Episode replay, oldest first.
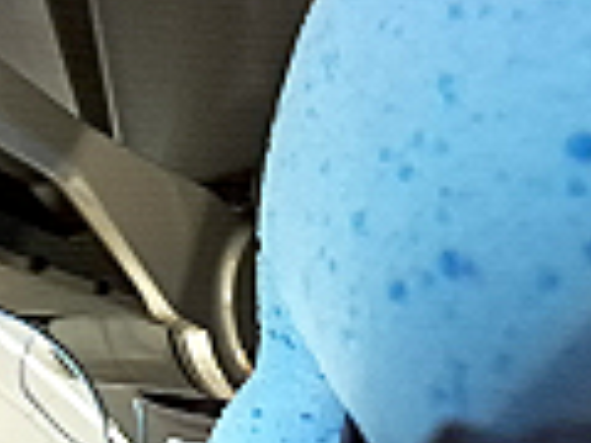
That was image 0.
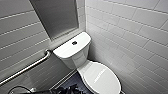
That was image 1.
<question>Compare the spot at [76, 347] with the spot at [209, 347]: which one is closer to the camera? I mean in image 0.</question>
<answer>spot at [209, 347]</answer>
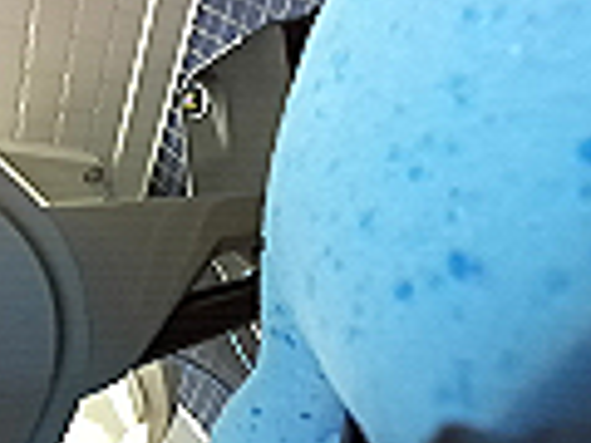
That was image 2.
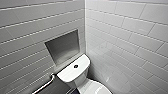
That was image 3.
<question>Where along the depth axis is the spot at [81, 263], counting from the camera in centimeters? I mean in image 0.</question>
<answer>21.4</answer>
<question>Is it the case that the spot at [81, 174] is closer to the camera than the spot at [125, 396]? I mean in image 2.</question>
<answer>No</answer>
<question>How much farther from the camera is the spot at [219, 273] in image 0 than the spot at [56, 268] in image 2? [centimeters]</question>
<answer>10.1</answer>
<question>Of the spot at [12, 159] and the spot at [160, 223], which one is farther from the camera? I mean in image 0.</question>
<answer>spot at [160, 223]</answer>
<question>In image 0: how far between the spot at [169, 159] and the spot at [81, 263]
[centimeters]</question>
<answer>18.5</answer>
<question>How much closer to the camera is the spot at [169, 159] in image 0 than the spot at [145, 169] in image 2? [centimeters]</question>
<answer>74.8</answer>
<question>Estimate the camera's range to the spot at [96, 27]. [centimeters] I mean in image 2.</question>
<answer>89.9</answer>
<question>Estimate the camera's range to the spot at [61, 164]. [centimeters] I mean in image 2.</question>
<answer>95.2</answer>
